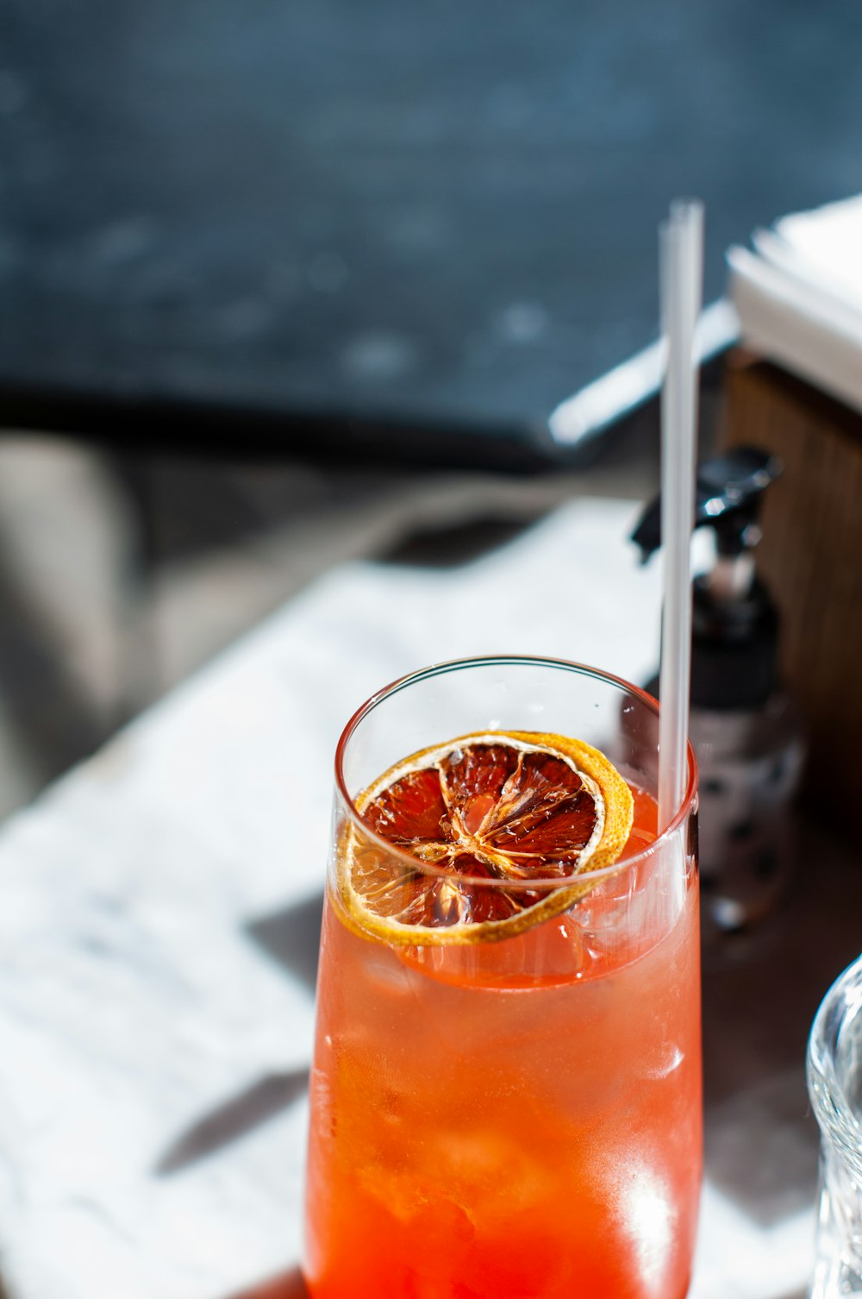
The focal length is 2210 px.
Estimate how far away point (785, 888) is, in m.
0.576
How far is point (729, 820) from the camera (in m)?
0.553
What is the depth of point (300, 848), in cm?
60.6
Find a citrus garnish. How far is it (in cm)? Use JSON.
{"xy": [480, 838], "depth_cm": 42.5}
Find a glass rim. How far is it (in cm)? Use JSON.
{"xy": [509, 883], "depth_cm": 39.4}
